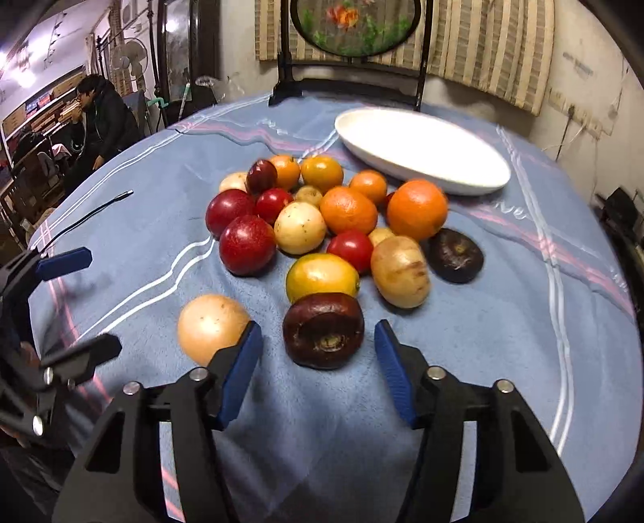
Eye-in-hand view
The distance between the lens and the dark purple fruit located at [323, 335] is 4.3 inches.
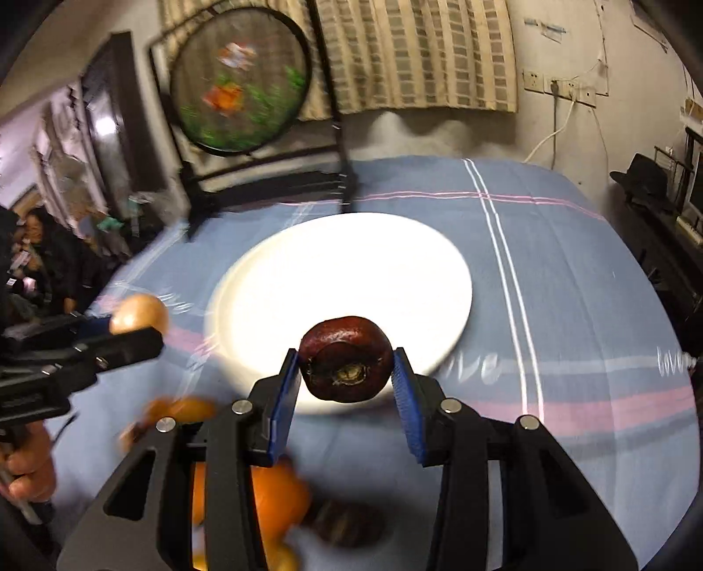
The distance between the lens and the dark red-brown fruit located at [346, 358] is 4.0 inches.
